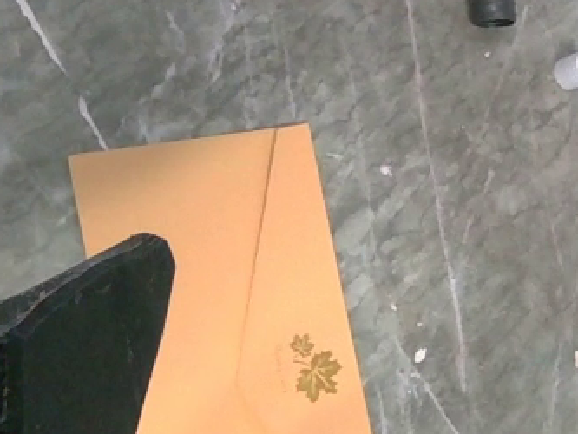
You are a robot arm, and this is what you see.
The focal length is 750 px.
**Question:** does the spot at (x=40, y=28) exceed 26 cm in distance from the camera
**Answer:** yep

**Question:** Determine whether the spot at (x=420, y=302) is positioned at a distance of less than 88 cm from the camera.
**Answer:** yep

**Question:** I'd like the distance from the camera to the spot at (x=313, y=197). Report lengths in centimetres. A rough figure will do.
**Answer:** 36 cm

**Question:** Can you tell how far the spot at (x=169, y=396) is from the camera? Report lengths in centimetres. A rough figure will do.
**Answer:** 33 cm

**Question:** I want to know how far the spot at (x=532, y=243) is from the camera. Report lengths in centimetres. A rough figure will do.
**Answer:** 41 cm

